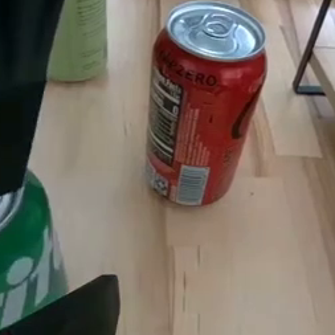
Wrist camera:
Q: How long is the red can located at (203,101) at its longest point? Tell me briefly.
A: Tip to tip, the red can located at (203,101) measures about 0.126 m.
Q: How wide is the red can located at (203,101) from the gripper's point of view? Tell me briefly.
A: Edge to edge, the red can located at (203,101) spans 0.060 m.
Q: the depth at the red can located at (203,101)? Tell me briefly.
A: From the viewpoint of this photo, the red can located at (203,101) is 0.228 m away.
